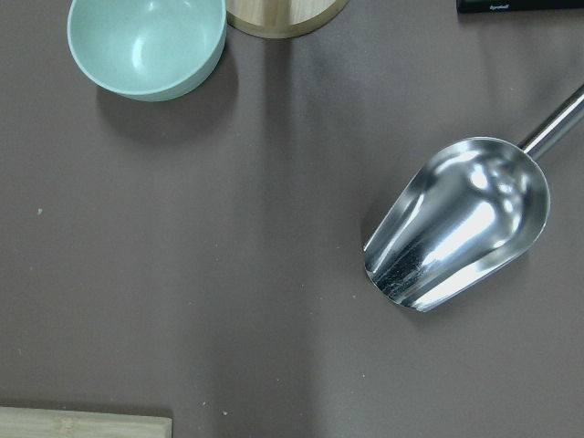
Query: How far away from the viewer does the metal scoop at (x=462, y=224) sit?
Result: 33.1 cm
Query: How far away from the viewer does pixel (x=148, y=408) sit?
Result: 35.5 cm
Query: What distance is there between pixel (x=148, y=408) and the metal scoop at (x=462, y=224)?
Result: 29.9 cm
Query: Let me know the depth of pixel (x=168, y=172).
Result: 38.4 cm
